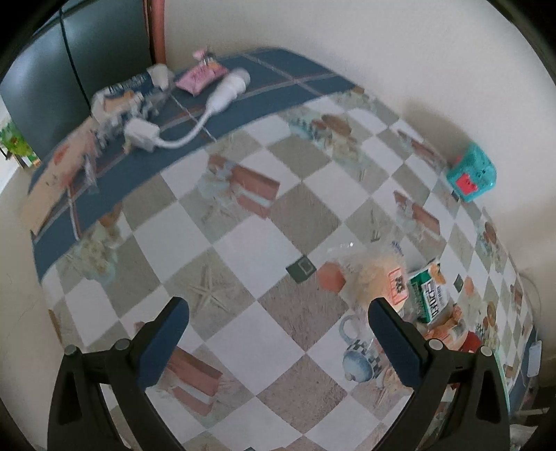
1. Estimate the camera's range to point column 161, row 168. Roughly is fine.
0.22 meters.
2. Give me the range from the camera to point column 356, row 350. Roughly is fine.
0.18 meters.
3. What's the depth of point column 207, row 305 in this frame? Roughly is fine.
0.18 meters.
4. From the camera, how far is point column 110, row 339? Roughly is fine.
0.14 meters.
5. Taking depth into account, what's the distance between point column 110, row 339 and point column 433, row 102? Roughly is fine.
0.62 meters.
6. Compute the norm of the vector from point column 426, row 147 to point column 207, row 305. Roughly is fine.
0.46 meters.
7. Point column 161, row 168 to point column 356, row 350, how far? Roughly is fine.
0.29 meters.
